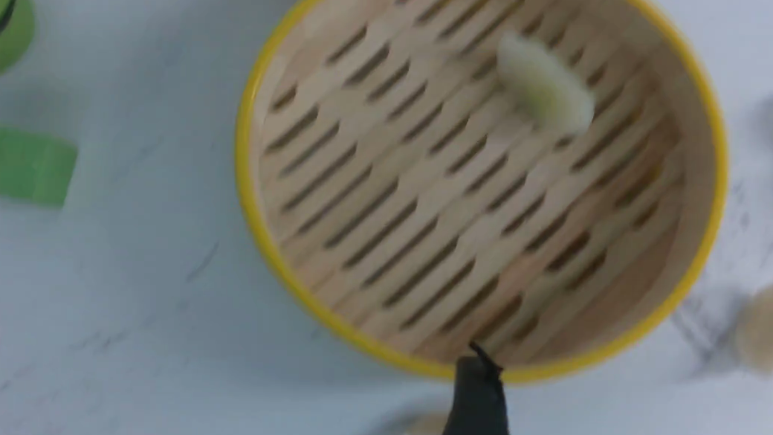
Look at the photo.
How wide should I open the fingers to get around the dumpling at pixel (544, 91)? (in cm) 3.1 centimetres
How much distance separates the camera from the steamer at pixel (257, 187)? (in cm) Estimated at 31.3 centimetres.
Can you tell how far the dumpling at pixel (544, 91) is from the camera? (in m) The dumpling at pixel (544, 91) sits about 0.344 metres away.
